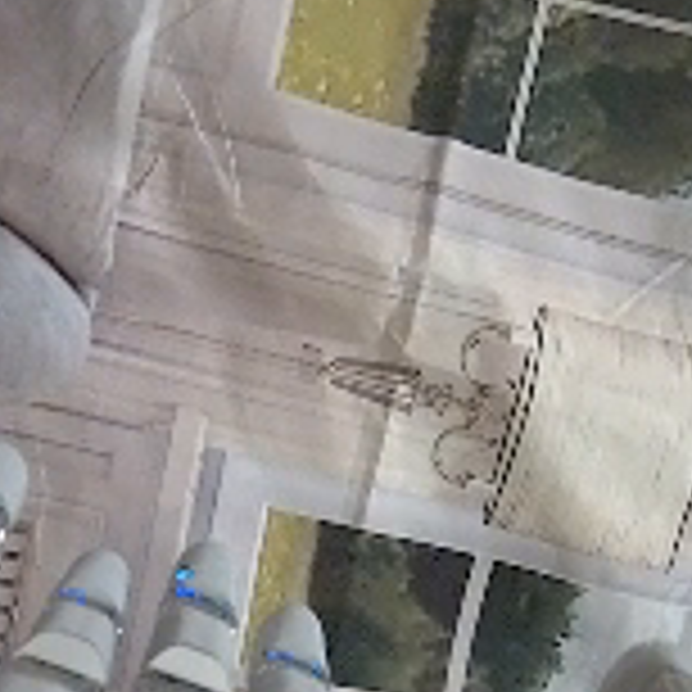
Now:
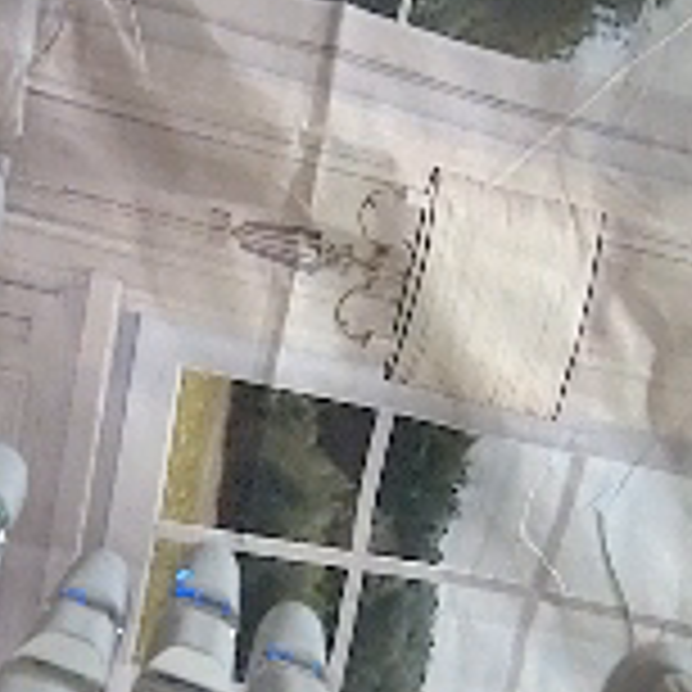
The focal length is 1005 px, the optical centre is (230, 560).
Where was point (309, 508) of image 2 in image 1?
[399, 658]
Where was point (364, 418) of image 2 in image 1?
[459, 564]
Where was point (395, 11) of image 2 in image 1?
[503, 146]
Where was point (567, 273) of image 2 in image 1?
[684, 416]
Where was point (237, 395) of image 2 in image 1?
[324, 537]
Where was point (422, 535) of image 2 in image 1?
[520, 690]
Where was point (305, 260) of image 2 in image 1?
[402, 398]
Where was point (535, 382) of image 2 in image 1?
[648, 530]
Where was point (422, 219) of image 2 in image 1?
[528, 358]
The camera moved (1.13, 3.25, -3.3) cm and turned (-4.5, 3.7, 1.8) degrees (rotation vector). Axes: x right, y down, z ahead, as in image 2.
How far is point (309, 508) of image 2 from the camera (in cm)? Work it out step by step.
Match in image 1: (399, 658)
Lens distortion: small, but non-square pixels can throw off triangulation
Estimated depth ≈ 60.0 cm
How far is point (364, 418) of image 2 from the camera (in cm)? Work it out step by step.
Match in image 1: (459, 564)
Lens distortion: small, but non-square pixels can throw off triangulation
Estimated depth ≈ 59.4 cm
